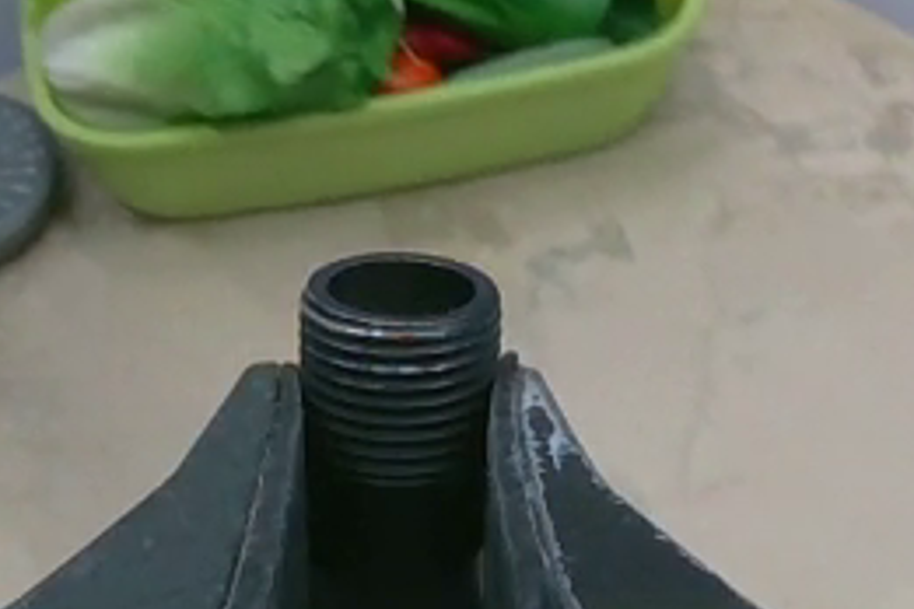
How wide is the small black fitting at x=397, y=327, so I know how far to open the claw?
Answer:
roughly 0.7 inches
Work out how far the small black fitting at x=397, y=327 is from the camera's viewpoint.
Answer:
Maybe 5.1 inches.
